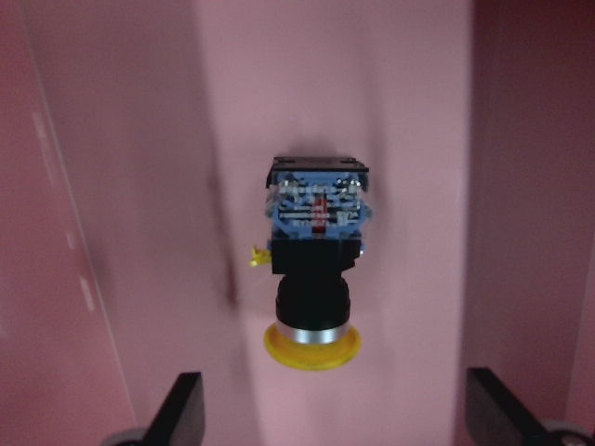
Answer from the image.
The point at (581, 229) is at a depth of 185 mm.
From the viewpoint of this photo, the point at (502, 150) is 172 mm away.
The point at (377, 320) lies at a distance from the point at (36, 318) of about 134 mm.
